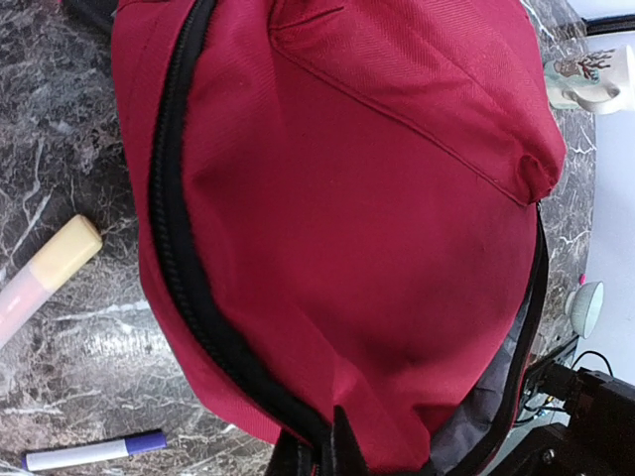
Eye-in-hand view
Depth ordering question: point <32, 87> in front of point <582, 122> relative to the camera? (Y/N)
Answer:
Y
Work out how far point <581, 291> is from point <439, 119>. (Unit: mm) No need to be exact.
Answer:
532 mm
From where this photo was taken, how far away is point <439, 119> (mm)? No need to be exact.
Answer:
198 mm
Find the depth of point <334, 54>. (Unit: mm) No need to be exact.
Answer:
158 mm
I'm trying to figure out if point <427, 222> or point <581, 291> is closer to the camera. Which?
Answer:
point <427, 222>
